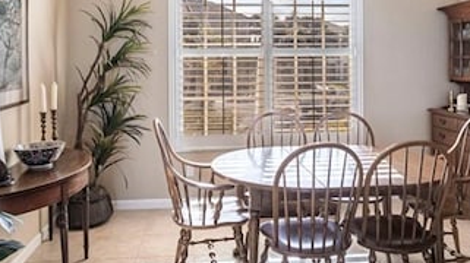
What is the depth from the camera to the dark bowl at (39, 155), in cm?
268.8
